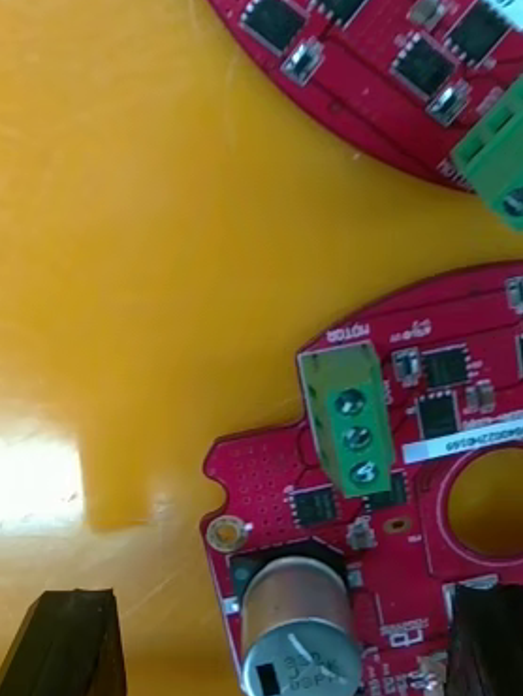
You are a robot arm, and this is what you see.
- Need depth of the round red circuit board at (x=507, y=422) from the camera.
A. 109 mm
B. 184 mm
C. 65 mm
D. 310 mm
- A.
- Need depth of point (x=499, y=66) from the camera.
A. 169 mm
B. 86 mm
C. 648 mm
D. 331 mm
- B.
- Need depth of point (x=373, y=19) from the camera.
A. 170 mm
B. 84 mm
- B.
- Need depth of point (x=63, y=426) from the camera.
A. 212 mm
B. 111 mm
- B.
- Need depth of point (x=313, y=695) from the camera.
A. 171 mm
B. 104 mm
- B.
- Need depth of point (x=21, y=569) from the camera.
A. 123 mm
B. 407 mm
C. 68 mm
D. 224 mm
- A.
